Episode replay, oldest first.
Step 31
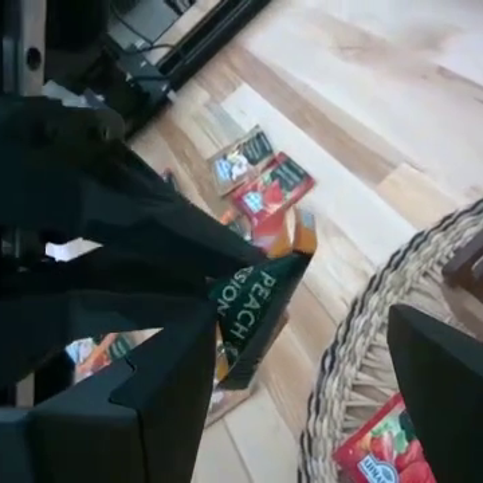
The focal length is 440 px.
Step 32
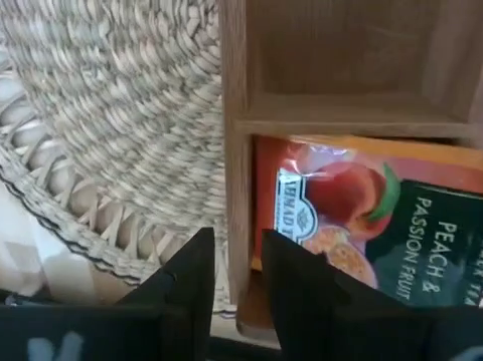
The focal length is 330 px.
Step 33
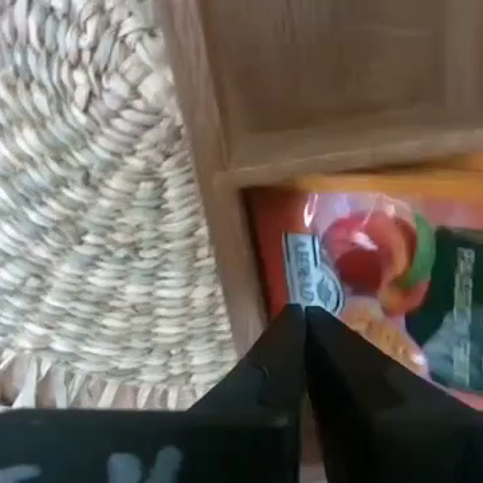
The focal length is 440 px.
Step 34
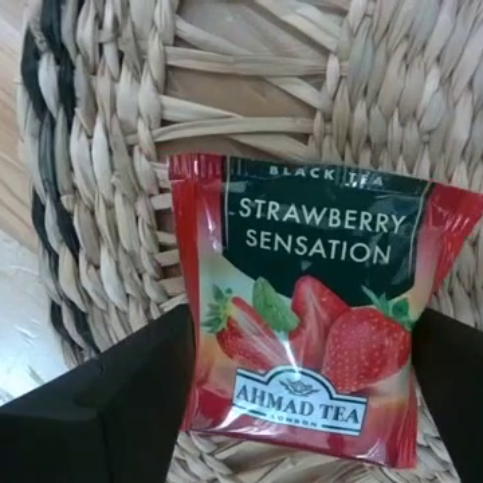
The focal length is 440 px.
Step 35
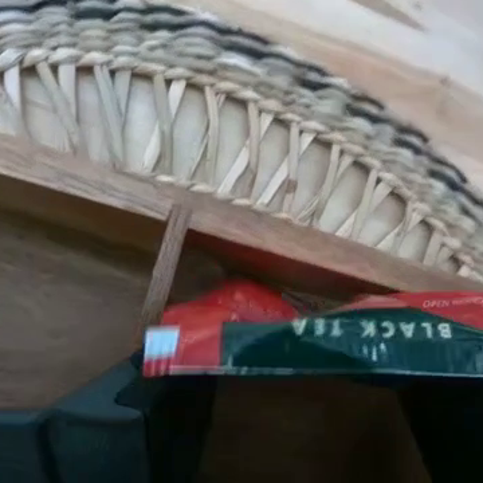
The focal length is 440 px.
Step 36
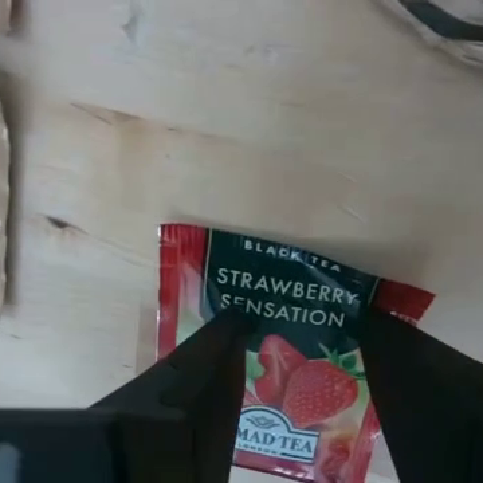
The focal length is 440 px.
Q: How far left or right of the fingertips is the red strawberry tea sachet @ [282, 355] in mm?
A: Left by 6 mm.
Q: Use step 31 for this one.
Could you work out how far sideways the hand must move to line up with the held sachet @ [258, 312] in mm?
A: Left by 11 mm.
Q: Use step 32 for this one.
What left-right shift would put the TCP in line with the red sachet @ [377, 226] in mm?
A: Right by 46 mm.
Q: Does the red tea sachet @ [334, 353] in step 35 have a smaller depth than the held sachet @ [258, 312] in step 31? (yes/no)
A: Yes.
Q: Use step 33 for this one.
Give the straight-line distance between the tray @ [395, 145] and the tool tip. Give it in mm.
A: 47 mm.
